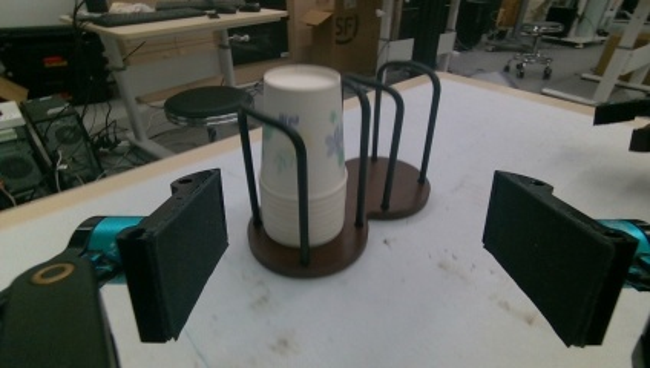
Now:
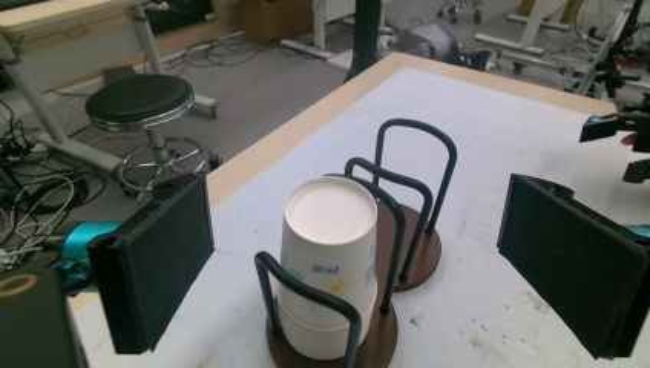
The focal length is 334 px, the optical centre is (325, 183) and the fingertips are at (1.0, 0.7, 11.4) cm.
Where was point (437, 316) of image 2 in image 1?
[410, 242]
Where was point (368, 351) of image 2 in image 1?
[333, 250]
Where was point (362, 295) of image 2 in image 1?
[323, 165]
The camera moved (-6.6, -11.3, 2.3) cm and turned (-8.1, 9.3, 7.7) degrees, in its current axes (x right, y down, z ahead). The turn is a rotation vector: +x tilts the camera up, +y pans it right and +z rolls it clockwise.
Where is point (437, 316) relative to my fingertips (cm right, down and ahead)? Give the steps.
Same point in image 1: (410, 242)
Lens distortion: small
With the camera's turn undone = (410, 242) rotated by (8.1, -9.3, -7.7) degrees = (357, 185)
Parallax in y = 185 − 316 = -131 px
Pixels from centre = 185 − 183 = 2 px
Depth = (focal length × move down − pixels from centre × move ahead) ÷ parallax = (334 × (-11.3) − 2 × 2.3) ÷ (-131) = (-3774.2 − 4.6) ÷ (-131) = -3778.8 ÷ (-131) = 28.8 cm
Right of the camera = (x − centre x) × depth ÷ focal length = (437 − 325) × 28.8 ÷ 334 = 9.7 cm
Down from the camera = (y − centre y) × depth ÷ focal length = (316 − 183) × 28.8 ÷ 334 = 11.5 cm
Offset = (right, down, depth) − fingertips = (9.7, 11.5, 28.8) − (1.0, 0.7, 11.4) = (8.7, 10.8, 17.4) cm
Between the fingers? no
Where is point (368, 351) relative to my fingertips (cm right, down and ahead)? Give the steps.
Same point in image 1: (333, 250)
Lens distortion: small
With the camera's turn undone = (333, 250) rotated by (8.1, -9.3, -7.7) degrees = (285, 204)
Parallax in y = 204 − 351 = -147 px
Pixels from centre = 204 − 183 = 21 px
Depth = (focal length × move down − pixels from centre × move ahead) ÷ parallax = (334 × (-11.3) − 21 × 2.3) ÷ (-147) = (-3774.2 − 48.3) ÷ (-147) = -3822.5 ÷ (-147) = 26.0 cm
Right of the camera = (x − centre x) × depth ÷ focal length = (368 − 325) × 26.0 ÷ 334 = 3.3 cm
Down from the camera = (y − centre y) × depth ÷ focal length = (351 − 183) × 26.0 ÷ 334 = 13.1 cm
Offset = (right, down, depth) − fingertips = (3.3, 13.1, 26.0) − (1.0, 0.7, 11.4) = (2.3, 12.4, 14.6) cm
Between the fingers? no
